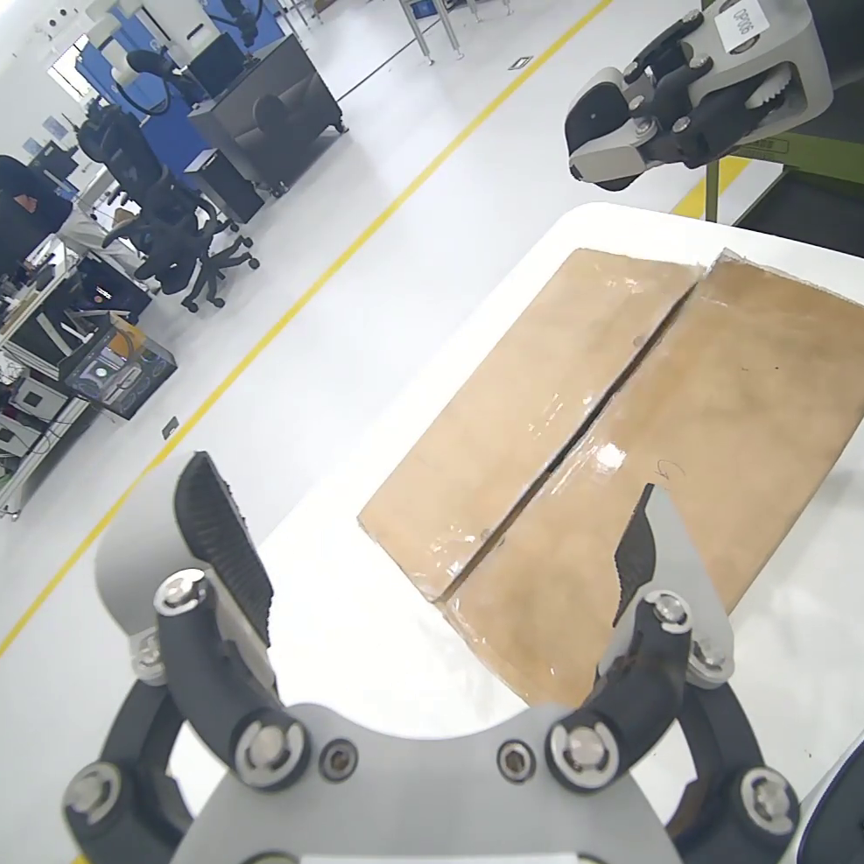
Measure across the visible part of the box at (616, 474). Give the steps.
Real span ≈ 30.9 cm
Opposite edges: (473, 648), (781, 275)
Span in pixels = √((781 − 473)² + (648 − 275)²) = 484 px
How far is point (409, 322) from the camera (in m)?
1.716
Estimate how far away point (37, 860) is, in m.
1.351
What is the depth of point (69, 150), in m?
3.726
